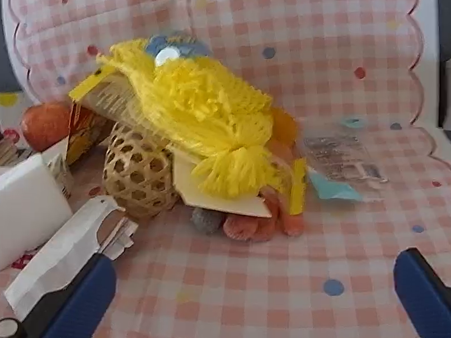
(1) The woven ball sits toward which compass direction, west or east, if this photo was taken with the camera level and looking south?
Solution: east
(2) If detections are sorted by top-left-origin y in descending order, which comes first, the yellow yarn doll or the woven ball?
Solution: the woven ball
